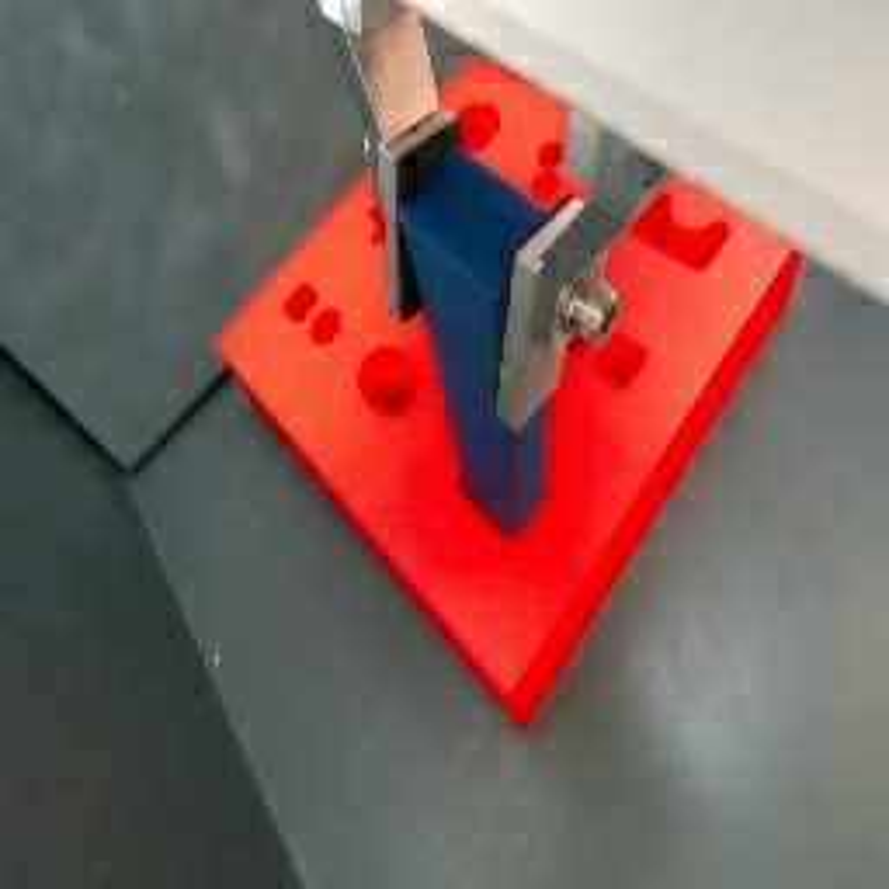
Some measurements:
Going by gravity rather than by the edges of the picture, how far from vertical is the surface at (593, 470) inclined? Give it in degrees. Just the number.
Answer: 89
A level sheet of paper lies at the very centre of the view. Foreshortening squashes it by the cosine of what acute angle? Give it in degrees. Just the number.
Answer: 35
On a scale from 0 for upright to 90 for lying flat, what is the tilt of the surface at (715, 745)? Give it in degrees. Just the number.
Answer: 90
